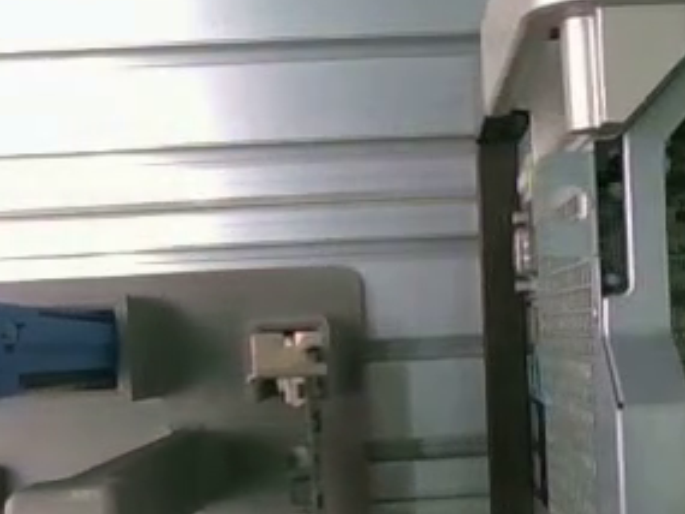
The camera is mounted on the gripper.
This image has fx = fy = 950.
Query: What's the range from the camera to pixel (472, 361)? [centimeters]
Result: 37.1
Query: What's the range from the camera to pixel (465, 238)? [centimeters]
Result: 37.4
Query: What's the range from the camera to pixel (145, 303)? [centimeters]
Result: 35.3
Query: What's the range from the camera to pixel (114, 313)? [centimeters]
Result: 33.7
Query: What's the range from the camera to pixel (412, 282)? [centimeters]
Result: 37.5
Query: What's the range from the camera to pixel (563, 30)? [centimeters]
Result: 21.9
